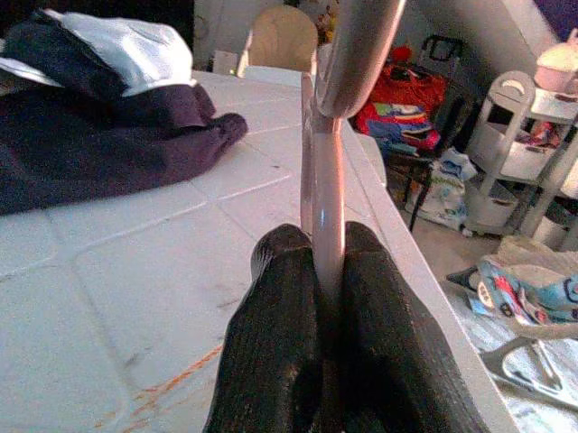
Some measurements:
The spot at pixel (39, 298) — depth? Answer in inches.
6.7 in.
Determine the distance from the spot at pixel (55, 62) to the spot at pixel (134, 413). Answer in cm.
28.0 cm.
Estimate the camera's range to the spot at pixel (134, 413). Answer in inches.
5.1 in.
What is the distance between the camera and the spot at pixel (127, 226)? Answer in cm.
23.1 cm.
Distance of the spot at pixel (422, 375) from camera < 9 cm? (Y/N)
Y.
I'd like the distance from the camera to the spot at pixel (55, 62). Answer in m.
0.289 m.
